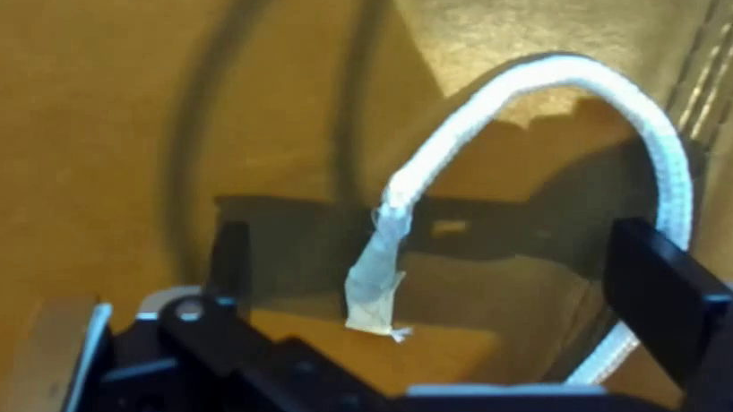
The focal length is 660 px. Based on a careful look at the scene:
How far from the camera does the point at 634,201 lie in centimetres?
15.8

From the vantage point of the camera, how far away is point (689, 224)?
0.506ft

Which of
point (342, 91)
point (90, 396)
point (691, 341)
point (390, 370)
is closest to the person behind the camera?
point (90, 396)

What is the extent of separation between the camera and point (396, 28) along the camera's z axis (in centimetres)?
14.9

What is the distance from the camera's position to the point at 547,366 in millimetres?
173

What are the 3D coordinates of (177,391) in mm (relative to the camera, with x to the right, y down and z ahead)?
(-32, 32, 111)

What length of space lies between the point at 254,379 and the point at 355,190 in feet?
0.245

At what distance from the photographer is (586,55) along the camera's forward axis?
0.488 feet

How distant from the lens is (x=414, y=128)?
6.15 inches

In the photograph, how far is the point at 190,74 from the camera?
0.154 m

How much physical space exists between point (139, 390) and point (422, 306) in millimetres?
81

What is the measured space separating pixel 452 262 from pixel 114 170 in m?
0.088

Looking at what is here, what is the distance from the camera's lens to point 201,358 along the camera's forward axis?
103 millimetres

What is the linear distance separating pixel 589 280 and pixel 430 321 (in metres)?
0.040

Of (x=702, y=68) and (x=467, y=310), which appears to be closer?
(x=702, y=68)

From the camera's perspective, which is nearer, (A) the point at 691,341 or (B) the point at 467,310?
(A) the point at 691,341

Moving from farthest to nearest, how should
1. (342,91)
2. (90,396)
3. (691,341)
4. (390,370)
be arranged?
(390,370), (342,91), (691,341), (90,396)

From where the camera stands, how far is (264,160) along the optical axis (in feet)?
0.527

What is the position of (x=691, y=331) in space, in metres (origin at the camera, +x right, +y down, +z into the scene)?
(0.060, 0.023, 0.129)

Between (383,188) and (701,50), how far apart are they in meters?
0.075

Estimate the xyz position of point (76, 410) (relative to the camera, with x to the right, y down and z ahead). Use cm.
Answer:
(-4.0, 2.9, 9.0)

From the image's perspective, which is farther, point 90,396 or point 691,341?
point 691,341

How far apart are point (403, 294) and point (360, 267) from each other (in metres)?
0.014
